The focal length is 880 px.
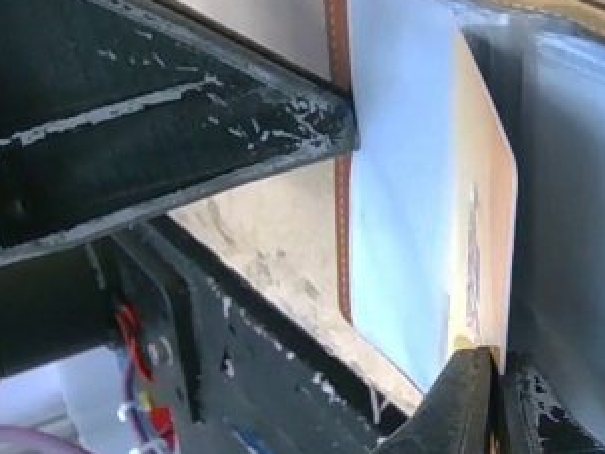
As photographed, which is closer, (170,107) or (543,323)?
(543,323)

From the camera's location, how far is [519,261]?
0.516 feet

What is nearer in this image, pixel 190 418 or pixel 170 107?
pixel 170 107

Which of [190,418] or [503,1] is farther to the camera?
[190,418]

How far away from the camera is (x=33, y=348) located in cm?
43.4

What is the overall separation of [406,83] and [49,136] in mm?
76

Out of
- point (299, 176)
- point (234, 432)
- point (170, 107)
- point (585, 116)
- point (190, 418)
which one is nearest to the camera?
point (585, 116)

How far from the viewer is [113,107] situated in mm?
197

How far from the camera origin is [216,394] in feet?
1.273

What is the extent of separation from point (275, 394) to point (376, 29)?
17.6cm

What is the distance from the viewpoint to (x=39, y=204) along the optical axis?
203 millimetres

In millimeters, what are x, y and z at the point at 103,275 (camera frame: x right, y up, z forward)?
(-89, -23, 442)

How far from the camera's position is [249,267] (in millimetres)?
324

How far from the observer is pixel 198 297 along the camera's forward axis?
37.4cm

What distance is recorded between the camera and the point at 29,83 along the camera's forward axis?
0.198 metres

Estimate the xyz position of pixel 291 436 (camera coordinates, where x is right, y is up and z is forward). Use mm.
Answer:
(-3, -76, 327)

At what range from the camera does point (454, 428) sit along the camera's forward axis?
0.331 ft

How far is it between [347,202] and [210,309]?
0.507 feet

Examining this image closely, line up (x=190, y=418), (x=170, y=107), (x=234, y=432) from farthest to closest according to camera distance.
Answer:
(x=190, y=418)
(x=234, y=432)
(x=170, y=107)

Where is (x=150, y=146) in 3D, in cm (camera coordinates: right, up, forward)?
(-3.2, 1.8, 20.4)

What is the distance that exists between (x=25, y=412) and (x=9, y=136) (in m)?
0.608

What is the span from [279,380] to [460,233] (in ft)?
0.559

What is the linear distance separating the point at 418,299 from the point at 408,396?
5.4 centimetres
